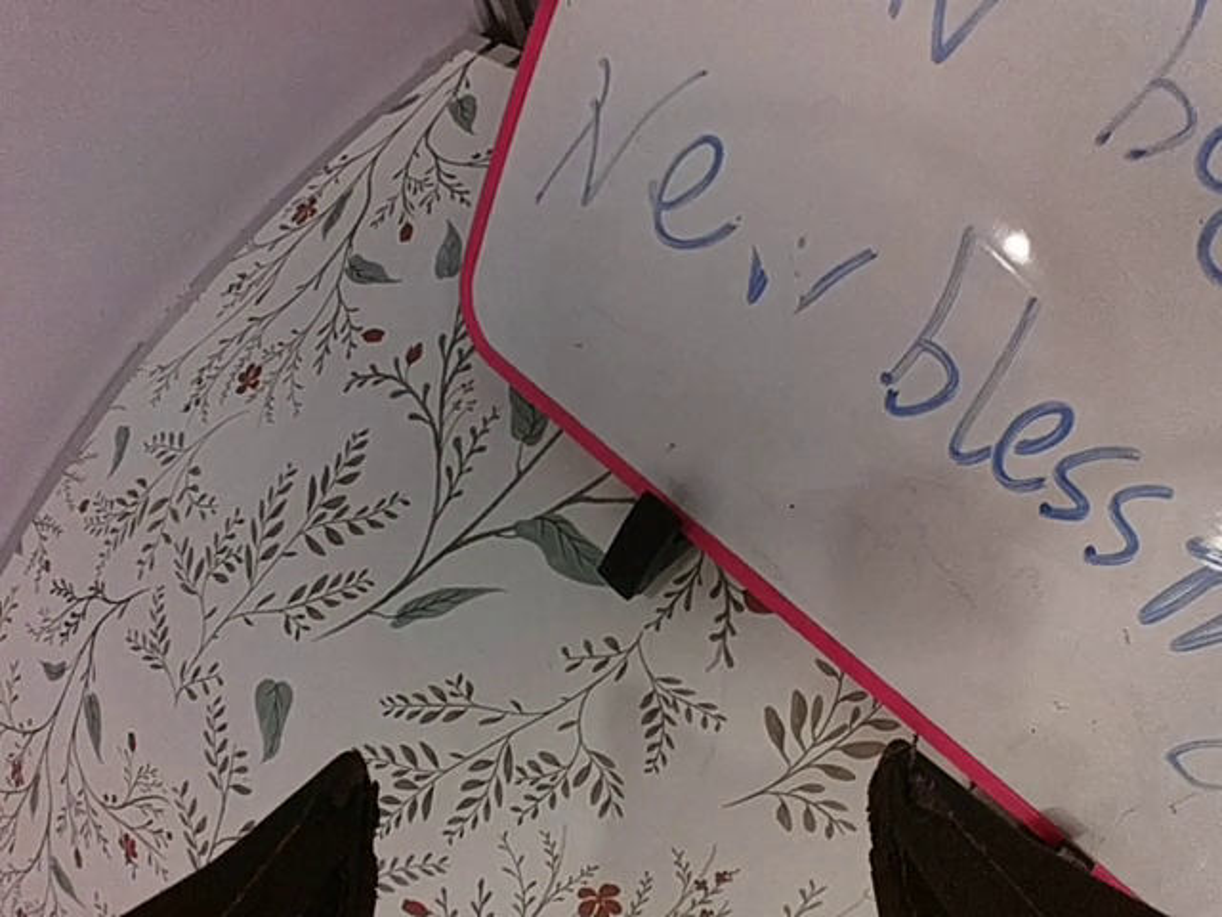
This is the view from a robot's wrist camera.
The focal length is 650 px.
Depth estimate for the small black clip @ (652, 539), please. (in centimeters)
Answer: Around 17.1 centimeters.
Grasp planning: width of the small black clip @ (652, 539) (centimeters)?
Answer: Around 1.7 centimeters.
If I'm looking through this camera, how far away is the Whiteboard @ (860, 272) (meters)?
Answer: Around 0.129 meters.
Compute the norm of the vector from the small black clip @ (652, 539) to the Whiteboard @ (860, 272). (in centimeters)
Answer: Around 8.6 centimeters.
